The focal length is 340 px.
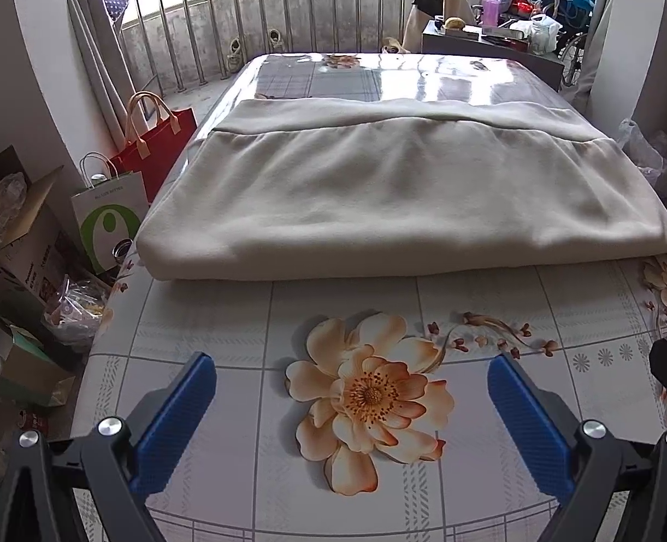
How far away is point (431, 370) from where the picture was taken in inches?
7.34

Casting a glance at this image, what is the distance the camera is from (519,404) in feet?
0.270

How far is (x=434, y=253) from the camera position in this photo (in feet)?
0.697

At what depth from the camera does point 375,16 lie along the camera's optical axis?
1696 millimetres

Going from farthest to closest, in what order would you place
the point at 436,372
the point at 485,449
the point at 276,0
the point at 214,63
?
the point at 214,63 > the point at 276,0 > the point at 436,372 > the point at 485,449

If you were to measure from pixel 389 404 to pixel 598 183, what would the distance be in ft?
0.963

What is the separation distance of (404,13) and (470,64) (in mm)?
1737

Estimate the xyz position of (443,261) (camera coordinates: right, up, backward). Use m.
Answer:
(0.073, 0.006, -0.214)

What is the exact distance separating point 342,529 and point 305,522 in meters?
0.020

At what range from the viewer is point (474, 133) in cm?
26.1

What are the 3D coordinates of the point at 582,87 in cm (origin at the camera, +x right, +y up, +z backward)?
(120.8, 90.0, -112.5)

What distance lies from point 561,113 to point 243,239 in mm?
417

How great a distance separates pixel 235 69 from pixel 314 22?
585mm

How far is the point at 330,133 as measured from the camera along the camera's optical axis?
0.285 m

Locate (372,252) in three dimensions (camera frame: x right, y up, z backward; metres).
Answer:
(0.025, 0.012, -0.215)

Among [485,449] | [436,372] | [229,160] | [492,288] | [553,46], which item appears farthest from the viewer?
[553,46]

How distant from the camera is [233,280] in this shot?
23.5 cm

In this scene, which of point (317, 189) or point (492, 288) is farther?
point (317, 189)

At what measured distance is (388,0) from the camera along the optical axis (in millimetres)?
1612

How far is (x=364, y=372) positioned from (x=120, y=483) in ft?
0.509

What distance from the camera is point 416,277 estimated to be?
22.8cm

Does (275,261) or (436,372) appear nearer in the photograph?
(436,372)

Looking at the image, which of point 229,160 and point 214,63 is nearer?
point 229,160
